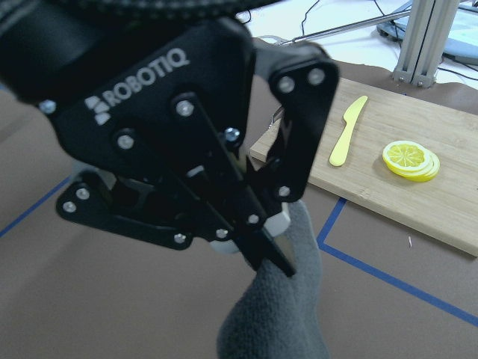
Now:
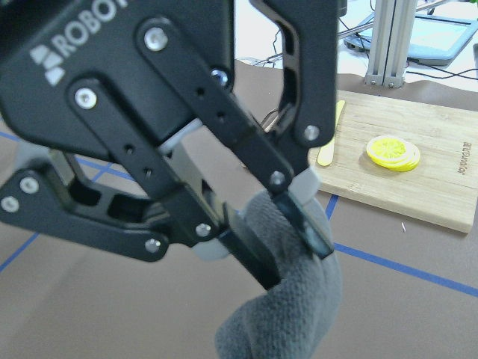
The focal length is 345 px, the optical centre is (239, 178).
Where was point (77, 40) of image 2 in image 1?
moved
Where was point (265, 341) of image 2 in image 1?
moved
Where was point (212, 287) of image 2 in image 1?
[205, 280]
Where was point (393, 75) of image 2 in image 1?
[424, 73]
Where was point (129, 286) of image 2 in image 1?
[124, 268]
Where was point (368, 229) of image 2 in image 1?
[372, 240]
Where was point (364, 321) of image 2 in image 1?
[354, 336]
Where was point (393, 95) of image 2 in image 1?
[420, 95]
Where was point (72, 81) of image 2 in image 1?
moved
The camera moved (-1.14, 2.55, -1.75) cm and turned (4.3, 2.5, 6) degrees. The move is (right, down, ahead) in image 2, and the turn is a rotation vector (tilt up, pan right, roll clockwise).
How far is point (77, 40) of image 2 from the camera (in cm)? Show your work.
Match in image 1: it moved, so can't triangulate
Estimated depth ~ 9.1 cm
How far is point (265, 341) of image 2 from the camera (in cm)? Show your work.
Match in image 1: it moved, so can't triangulate
Estimated depth ~ 13.5 cm
